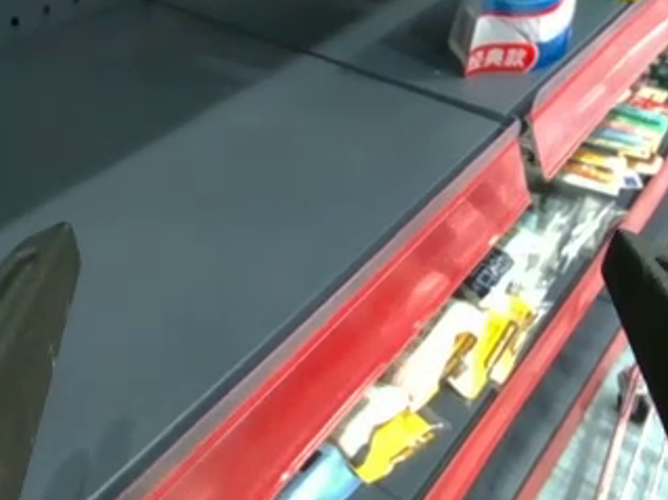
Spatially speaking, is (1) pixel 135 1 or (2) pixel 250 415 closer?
(2) pixel 250 415

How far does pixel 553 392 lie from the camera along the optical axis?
127.6cm

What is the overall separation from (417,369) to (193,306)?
0.499 meters

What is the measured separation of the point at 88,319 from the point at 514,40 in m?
0.293

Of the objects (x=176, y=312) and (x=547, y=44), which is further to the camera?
(x=547, y=44)

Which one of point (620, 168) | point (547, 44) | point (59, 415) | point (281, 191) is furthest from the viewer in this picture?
point (620, 168)

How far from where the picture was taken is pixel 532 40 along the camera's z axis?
0.422 m

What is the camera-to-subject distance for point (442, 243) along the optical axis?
34.0 cm

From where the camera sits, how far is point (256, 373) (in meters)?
0.252

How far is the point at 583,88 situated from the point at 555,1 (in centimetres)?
6.6

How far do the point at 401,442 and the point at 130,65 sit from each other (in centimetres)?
46.8

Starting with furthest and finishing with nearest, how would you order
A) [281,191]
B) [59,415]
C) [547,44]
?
[547,44] > [281,191] > [59,415]

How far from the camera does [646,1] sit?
0.533 m

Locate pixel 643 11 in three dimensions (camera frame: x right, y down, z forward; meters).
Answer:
(0.231, -0.178, 0.535)

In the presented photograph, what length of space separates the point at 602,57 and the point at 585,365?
981mm

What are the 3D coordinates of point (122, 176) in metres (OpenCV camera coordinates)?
(-0.110, -0.038, 0.352)

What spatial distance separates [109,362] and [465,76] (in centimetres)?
28.1

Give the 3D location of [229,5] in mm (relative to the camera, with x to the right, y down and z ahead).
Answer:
(-80, -185, 526)

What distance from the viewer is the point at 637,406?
137.8 centimetres

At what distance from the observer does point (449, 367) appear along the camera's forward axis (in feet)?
2.519

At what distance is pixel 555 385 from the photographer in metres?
1.283

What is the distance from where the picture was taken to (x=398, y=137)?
38.0 centimetres
